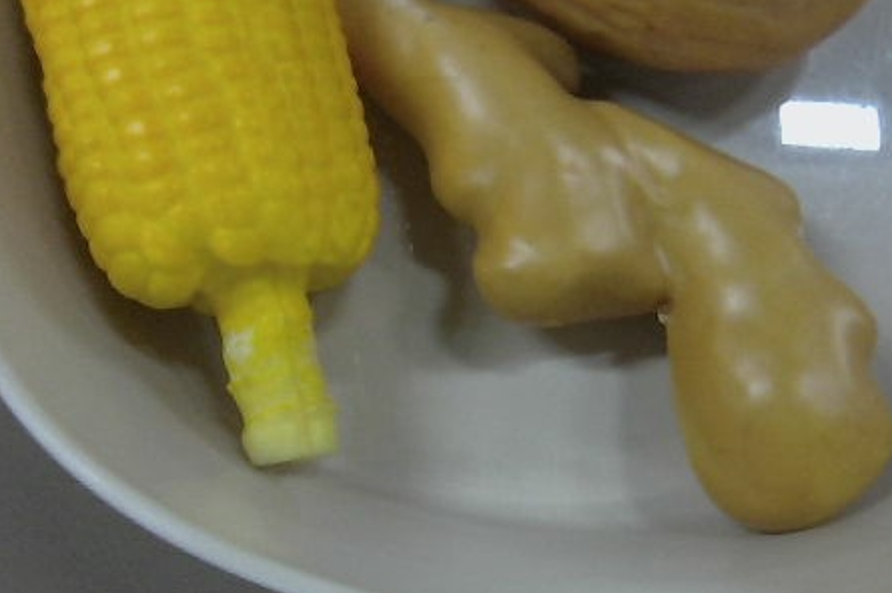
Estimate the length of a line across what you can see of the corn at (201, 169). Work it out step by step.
Physical size ≈ 5.0 cm
Endpoints: (68, 199), (368, 133)
Apparent size = √((368 - 68)² + (199 - 133)²) = 307 px
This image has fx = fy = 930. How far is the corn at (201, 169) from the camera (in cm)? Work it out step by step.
Distance from the camera = focal length × physical size / apparent size = 930 × 5.0 / 307 = 15.1 cm
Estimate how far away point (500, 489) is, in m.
0.185
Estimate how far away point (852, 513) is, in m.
0.169
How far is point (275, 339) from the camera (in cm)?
15.9
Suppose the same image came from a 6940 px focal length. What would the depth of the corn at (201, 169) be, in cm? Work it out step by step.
Distance from the camera = focal length × physical size / apparent size = 6940 × 5.0 / 307 = 113.0 cm
